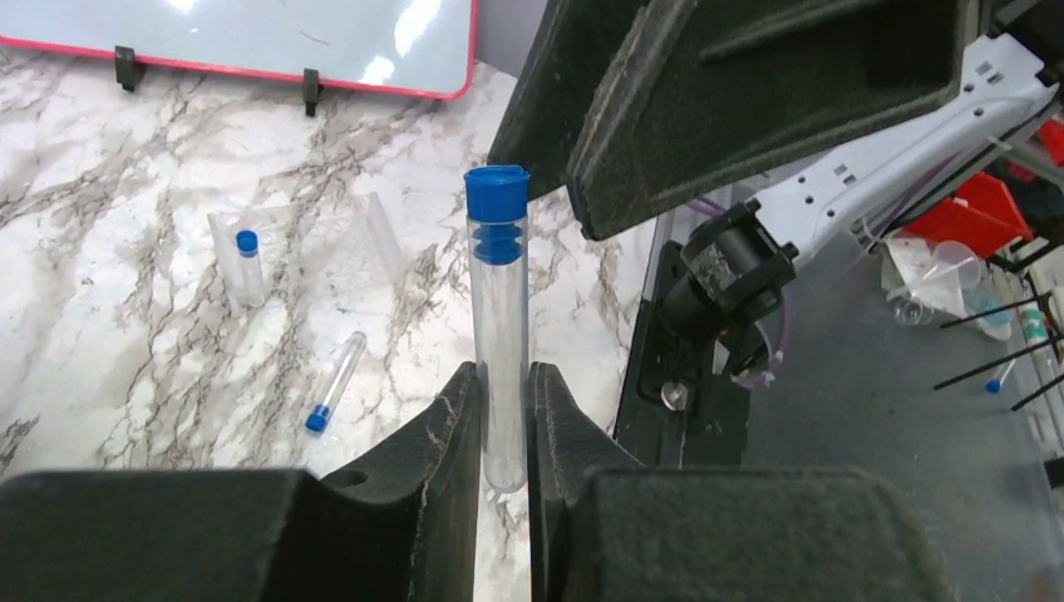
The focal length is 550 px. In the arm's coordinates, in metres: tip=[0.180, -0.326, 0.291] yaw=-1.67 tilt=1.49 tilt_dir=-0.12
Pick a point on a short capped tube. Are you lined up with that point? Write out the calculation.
Short capped tube: at (247, 264)
Where the gripper would land if it went straight down: (510, 376)
Offset right in the picture ≈ -0.137 m
Offset up in the picture ≈ 0.168 m
Picture right, in the arm's axes = (cos(yaw), sin(yaw)) = (cos(-1.67), sin(-1.67)) = (-0.099, -0.995)
Picture up, in the arm's axes = (-sin(yaw), cos(yaw)) = (0.995, -0.099)
Move = offset right × picture right + offset up × picture up = -0.137 × (-0.099, -0.995) + 0.168 × (0.995, -0.099) = (0.181, 0.120) m
New position = tip + move = (0.180, -0.326) + (0.181, 0.120) = (0.361, -0.206) m
Distance to move = √(0.181² + 0.120²) = 0.217 m
Lined up (within 0.02 m)? 0.217 ≥ 0.02, so no
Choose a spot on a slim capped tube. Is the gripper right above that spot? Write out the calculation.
Slim capped tube: at (334, 381)
Where the gripper would land if it went straight down: (510, 376)
Offset right in the picture ≈ -0.071 m
Offset up in the picture ≈ 0.121 m
Picture right, in the arm's axes = (cos(yaw), sin(yaw)) = (cos(-1.67), sin(-1.67)) = (-0.099, -0.995)
Picture up, in the arm's axes = (-sin(yaw), cos(yaw)) = (0.995, -0.099)
Move = offset right × picture right + offset up × picture up = -0.071 × (-0.099, -0.995) + 0.121 × (0.995, -0.099) = (0.127, 0.059) m
New position = tip + move = (0.180, -0.326) + (0.127, 0.059) = (0.307, -0.267) m
Distance to move = √(0.127² + 0.059²) = 0.140 m
Lined up (within 0.02 m)? 0.140 ≥ 0.02, so no
